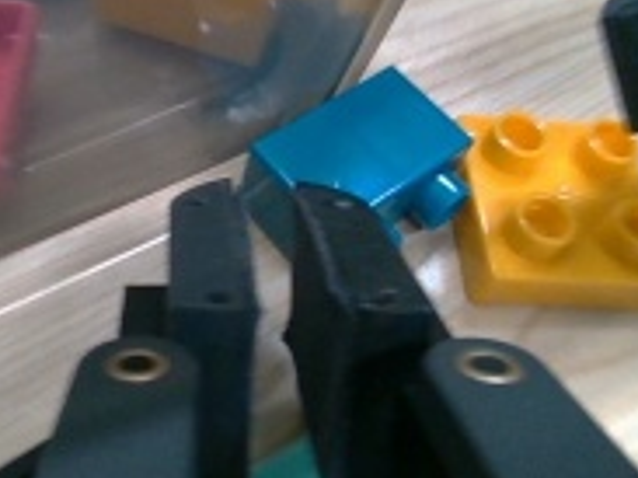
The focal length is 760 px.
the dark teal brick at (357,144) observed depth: 11.2 cm.
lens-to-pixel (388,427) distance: 7.0 cm.
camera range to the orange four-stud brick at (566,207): 12.5 cm.
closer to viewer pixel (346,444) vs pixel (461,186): Pixel (346,444).
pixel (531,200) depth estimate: 12.5 cm.
